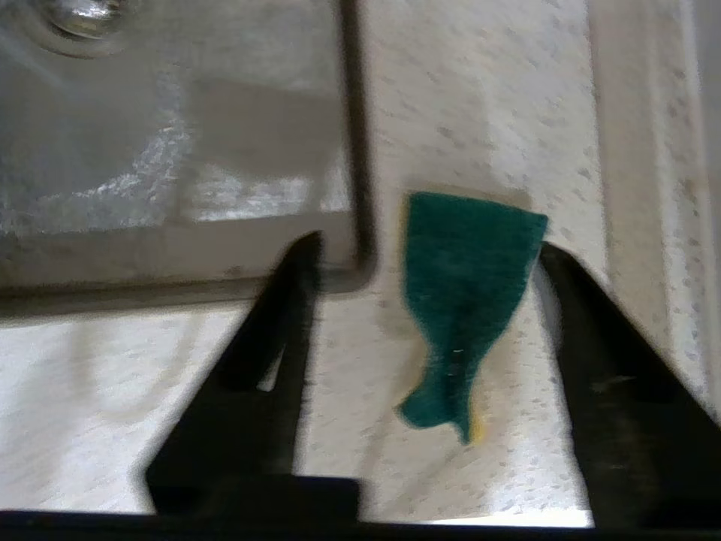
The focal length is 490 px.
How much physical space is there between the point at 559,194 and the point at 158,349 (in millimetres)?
209

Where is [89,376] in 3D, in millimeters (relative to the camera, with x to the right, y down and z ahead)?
(-124, 48, 226)

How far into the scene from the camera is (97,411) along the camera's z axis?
225 mm

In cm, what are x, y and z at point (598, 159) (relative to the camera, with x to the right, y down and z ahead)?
(12.2, -5.7, 24.1)

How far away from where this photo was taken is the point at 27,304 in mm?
234

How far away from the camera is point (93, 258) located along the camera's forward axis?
0.781 feet

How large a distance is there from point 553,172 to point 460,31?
0.087 metres

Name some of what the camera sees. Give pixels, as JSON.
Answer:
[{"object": "sponge", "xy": [464, 300]}]

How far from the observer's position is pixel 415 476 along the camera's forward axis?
22.4 centimetres

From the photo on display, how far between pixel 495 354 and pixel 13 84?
26.4cm

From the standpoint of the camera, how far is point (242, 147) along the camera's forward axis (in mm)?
243

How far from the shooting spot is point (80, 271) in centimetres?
23.8

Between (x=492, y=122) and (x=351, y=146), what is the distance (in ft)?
0.240

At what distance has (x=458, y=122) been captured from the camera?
0.801ft

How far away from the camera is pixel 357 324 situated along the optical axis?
0.232 metres
